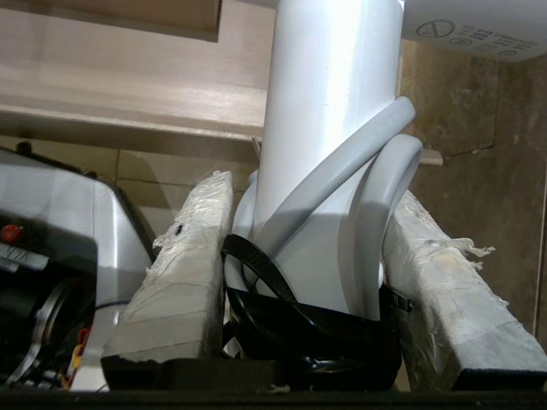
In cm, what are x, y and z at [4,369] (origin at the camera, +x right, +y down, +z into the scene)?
(-42.2, 25.8, 56.7)

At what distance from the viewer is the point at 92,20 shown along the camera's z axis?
54.9 cm

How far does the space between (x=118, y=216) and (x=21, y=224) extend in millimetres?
143

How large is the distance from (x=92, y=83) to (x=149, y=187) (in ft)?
0.945

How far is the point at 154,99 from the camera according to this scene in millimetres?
576

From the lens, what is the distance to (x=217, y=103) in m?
0.591

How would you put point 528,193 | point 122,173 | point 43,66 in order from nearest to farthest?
1. point 528,193
2. point 43,66
3. point 122,173

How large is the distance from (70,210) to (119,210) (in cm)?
7.2

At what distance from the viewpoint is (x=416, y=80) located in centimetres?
66.8

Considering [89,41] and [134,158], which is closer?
[89,41]

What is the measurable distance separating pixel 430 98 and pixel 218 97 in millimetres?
355

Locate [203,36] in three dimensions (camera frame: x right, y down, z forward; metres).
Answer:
(-0.111, -0.267, 0.576)

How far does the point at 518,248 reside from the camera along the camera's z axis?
15.97 inches

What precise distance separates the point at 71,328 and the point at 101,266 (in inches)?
5.11

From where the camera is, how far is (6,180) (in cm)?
55.7

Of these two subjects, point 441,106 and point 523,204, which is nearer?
point 523,204

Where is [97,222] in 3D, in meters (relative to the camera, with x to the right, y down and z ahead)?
(-0.278, 0.027, 0.574)

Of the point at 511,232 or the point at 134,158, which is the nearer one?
the point at 511,232

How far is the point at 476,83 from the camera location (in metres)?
0.500

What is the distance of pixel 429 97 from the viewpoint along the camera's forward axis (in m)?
0.618

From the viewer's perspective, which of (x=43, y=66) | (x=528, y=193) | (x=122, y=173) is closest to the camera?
(x=528, y=193)

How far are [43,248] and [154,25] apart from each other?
0.387m

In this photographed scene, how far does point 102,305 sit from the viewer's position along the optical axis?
56.9cm
